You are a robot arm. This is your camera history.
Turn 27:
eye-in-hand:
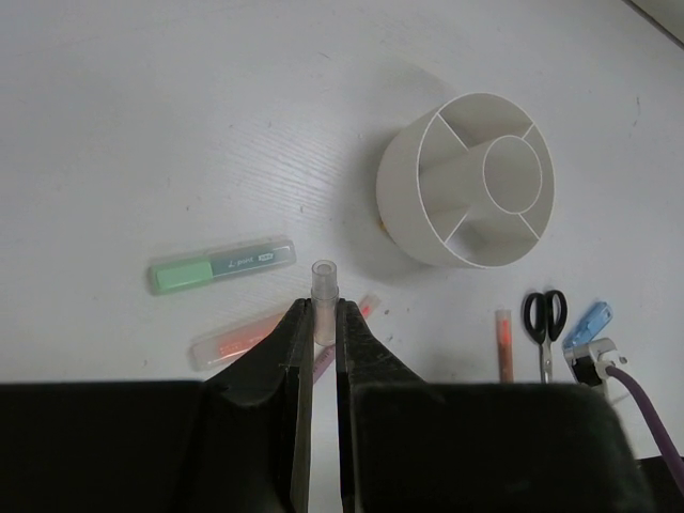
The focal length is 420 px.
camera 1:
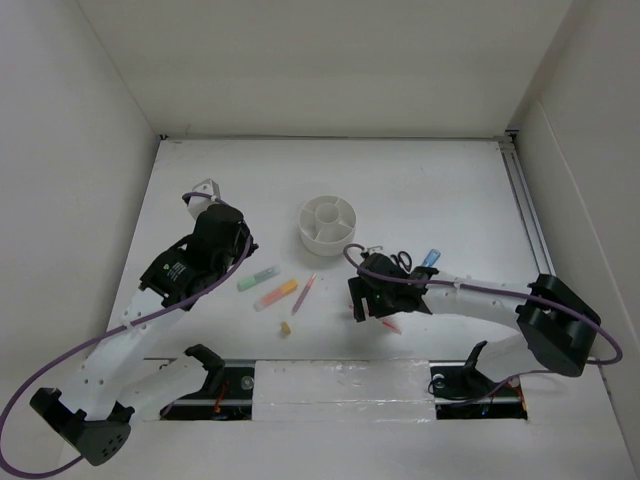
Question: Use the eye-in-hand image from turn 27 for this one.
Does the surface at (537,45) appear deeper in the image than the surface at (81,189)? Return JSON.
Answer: {"answer": true}

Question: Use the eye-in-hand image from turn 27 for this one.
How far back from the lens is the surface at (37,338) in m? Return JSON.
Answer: {"answer_m": 0.301}

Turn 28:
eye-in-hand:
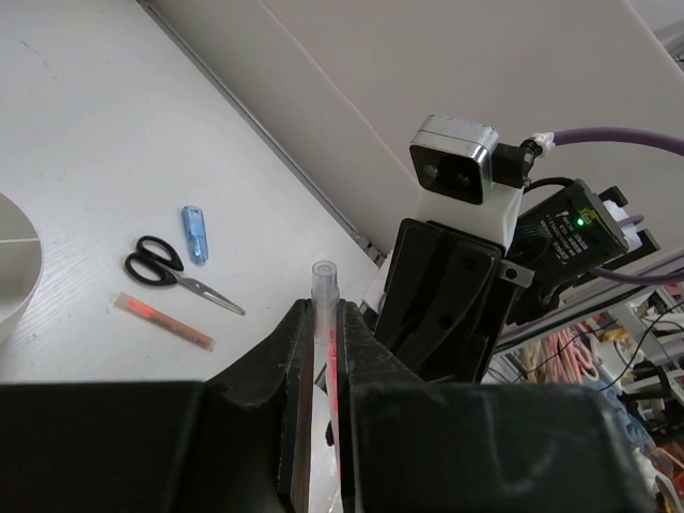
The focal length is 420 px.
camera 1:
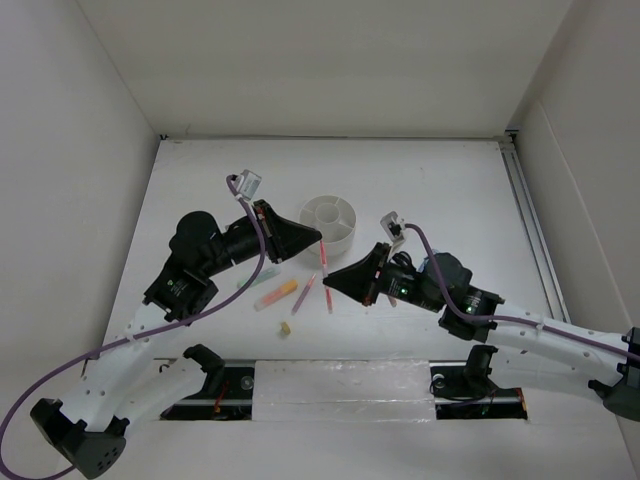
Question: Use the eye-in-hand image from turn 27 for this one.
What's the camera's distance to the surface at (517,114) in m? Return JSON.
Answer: {"answer_m": 0.363}

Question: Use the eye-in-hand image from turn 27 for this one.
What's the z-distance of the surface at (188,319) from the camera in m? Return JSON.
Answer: {"answer_m": 0.341}

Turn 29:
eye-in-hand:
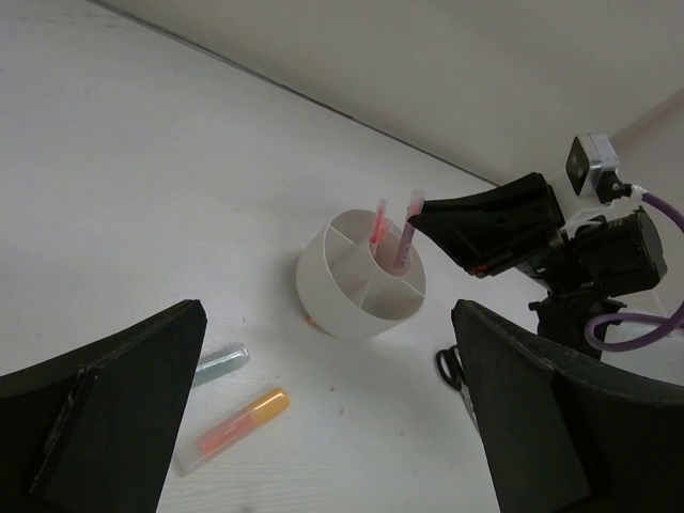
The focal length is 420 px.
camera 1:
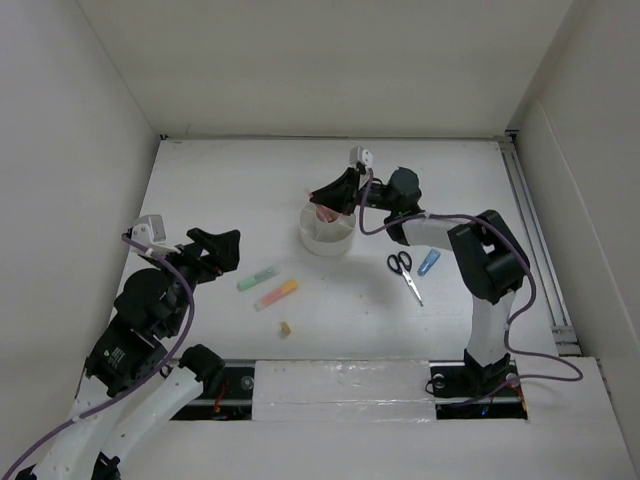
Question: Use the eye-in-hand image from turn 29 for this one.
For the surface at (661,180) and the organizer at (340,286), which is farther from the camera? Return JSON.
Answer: {"answer": "surface at (661,180)"}

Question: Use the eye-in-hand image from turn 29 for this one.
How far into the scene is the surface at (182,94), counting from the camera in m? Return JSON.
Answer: {"answer_m": 0.571}

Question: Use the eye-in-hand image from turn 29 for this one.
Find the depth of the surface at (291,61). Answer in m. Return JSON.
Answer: {"answer_m": 0.680}

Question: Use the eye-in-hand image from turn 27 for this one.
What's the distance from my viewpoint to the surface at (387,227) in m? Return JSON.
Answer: {"answer_m": 0.386}

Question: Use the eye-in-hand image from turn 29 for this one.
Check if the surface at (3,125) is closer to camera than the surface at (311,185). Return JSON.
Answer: {"answer": true}

